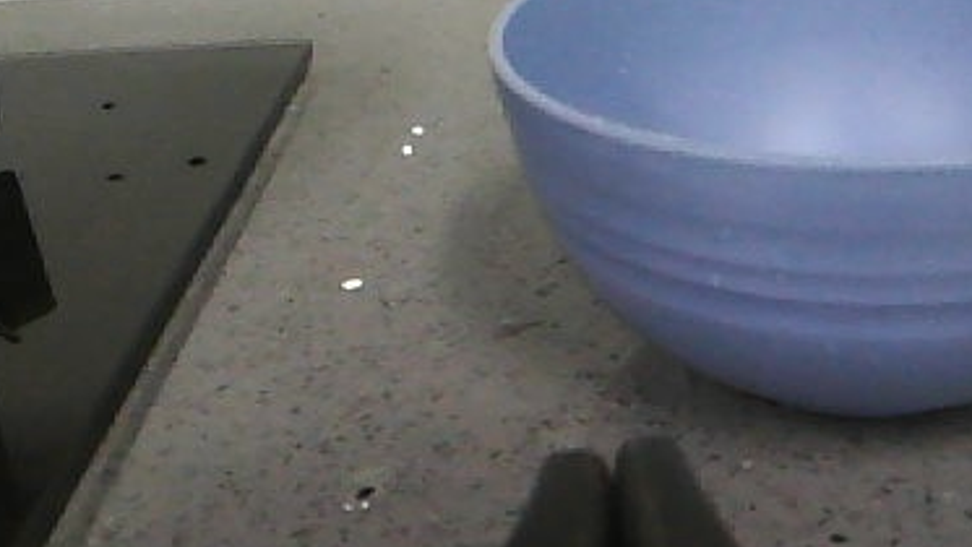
Operator: After a 20 cm push forward along its pointing axis, is the end effector still shy of the blue bowl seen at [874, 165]? Return a boolean.
Robot: false
Operator: Left/right offset of the blue bowl with respect to the end effector, in centimeters?
Robot: right 3.8
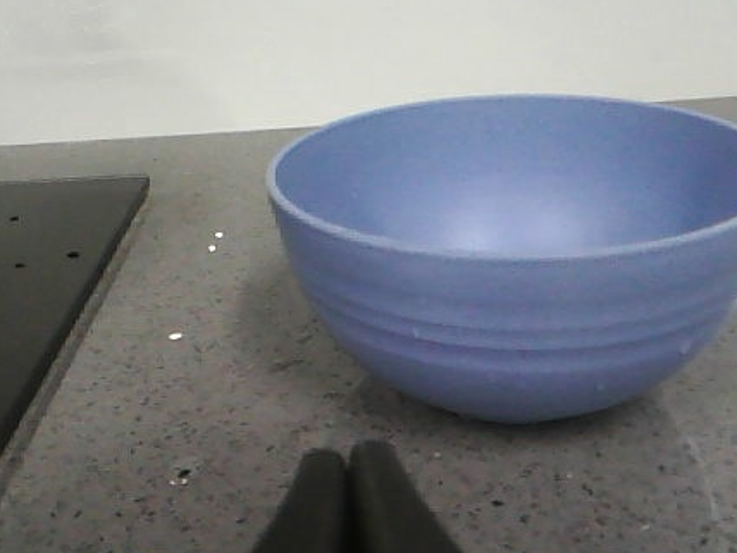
Operator: After a 4 cm push forward along its pointing axis, is the end effector still shy of the blue bowl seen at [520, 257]? Return a boolean.
Robot: true
Operator: Left/right offset of the blue bowl with respect to the end effector, in centimeters?
Robot: right 3.8
